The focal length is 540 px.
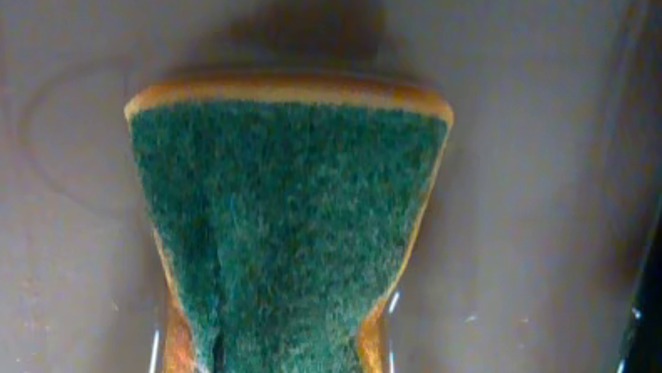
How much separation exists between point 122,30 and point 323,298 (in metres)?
0.06

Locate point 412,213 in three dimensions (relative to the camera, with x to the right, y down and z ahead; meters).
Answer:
(0.014, 0.005, 0.095)

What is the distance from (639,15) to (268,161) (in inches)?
2.96

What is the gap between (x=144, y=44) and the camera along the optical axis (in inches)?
4.15

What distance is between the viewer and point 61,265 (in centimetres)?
11.6

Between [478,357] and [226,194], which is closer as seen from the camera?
[226,194]

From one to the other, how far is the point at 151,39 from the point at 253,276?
0.05 m

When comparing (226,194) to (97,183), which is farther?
(97,183)

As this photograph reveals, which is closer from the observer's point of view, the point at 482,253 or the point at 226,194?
the point at 226,194

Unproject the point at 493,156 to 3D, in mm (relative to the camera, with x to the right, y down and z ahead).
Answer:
(32, -6, 113)

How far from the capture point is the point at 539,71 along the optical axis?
0.11 metres

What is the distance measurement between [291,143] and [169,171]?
0.069 feet

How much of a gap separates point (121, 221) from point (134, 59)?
3.4cm

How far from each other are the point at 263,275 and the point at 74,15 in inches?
2.46

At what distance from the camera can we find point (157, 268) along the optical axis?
11.7 cm

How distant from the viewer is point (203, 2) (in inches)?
4.10

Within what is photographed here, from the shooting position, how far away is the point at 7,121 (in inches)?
4.24

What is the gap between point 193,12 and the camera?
0.10 meters

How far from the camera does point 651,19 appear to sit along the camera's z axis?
108mm

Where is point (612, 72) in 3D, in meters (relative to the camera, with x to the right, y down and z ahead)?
(0.054, -0.022, 0.110)

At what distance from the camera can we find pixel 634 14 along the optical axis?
108 mm
